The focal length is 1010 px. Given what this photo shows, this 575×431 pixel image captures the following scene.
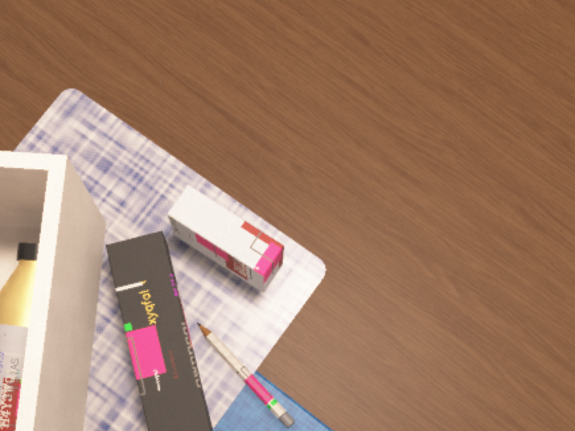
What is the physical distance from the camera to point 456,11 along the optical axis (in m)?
1.589

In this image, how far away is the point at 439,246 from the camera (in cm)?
148.6

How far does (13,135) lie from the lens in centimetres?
151.9

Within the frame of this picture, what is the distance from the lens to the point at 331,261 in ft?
4.845

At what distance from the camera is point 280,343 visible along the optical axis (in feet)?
4.734

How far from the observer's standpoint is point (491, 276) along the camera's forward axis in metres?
1.475

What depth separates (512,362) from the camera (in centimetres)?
144.2

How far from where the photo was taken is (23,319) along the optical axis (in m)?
0.733

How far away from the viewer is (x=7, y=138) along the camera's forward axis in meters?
1.518

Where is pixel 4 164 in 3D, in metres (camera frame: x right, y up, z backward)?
(-0.187, 0.034, -0.662)
